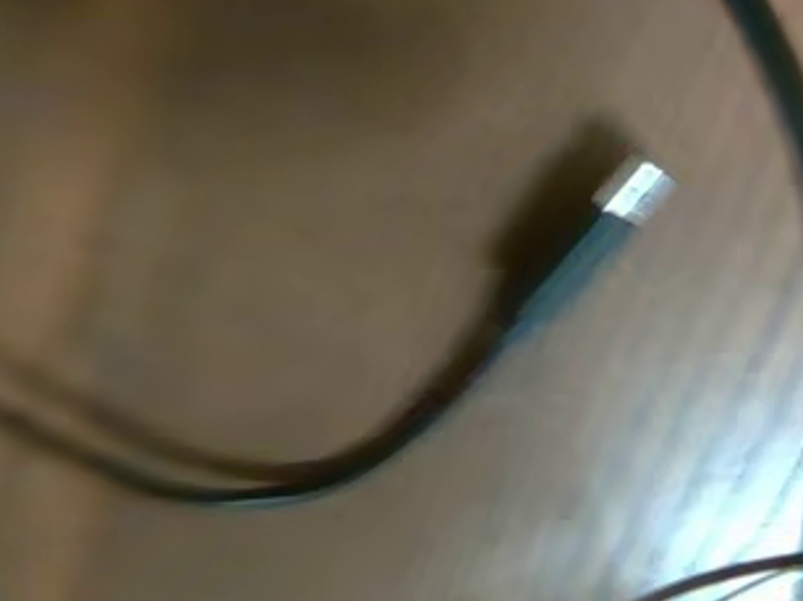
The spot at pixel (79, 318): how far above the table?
approximately 0 cm
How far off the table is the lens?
approximately 18 cm
